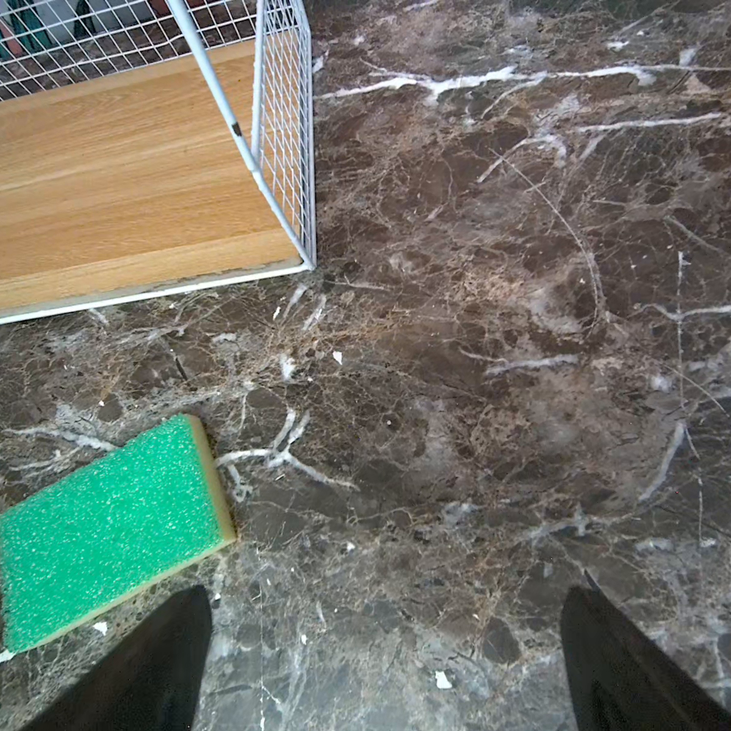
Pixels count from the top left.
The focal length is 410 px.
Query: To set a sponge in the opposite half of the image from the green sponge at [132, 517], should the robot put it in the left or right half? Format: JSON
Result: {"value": "right"}
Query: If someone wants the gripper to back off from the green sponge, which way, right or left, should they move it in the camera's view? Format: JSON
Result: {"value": "right"}
